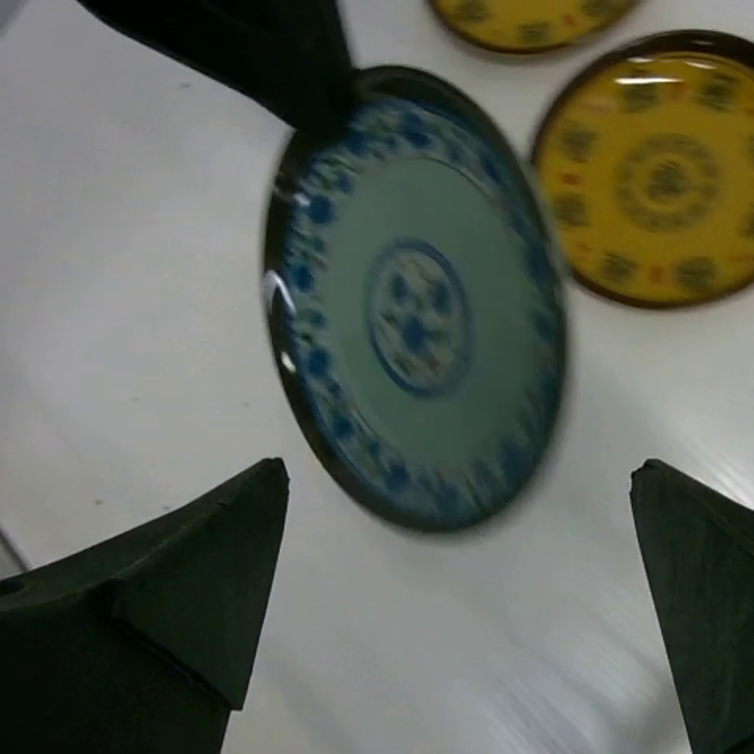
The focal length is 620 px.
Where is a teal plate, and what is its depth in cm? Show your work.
Location: (417, 302)
Endpoints: (387, 69), (443, 529)
Apparent size = √((443 − 387)² + (529 − 69)²) = 463 px
Physical size ≈ 13.6 cm
Depth = focal length × physical size ÷ apparent size = 620 × 13.6 ÷ 463 = 18.2 cm
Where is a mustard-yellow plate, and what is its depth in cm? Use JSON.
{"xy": [682, 150], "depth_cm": 32.8}
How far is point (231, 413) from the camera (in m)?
0.381
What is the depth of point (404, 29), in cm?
38.0
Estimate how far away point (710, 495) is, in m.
0.117
